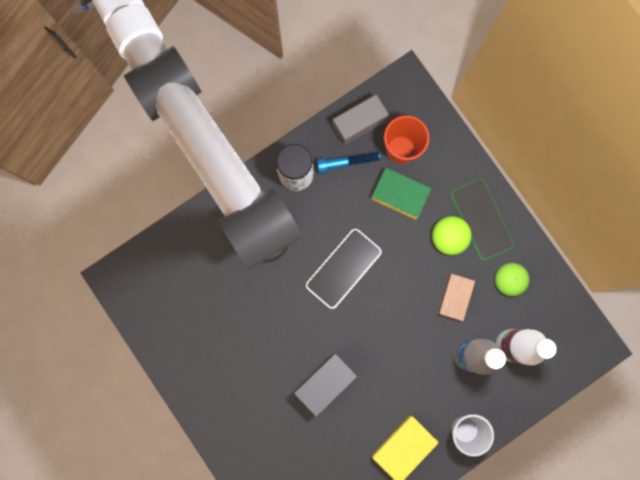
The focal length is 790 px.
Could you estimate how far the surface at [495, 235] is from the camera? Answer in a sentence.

Judging by eye, the surface at [495, 235] is 5.0 feet from the camera.

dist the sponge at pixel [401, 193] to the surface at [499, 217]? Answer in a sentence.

As the crow flies, the sponge at pixel [401, 193] to the surface at [499, 217] is 0.6 feet.

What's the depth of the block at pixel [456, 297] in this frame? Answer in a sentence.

The camera is separated from the block at pixel [456, 297] by 4.9 feet.

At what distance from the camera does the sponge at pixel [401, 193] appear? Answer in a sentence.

The sponge at pixel [401, 193] is at a depth of 4.9 feet.

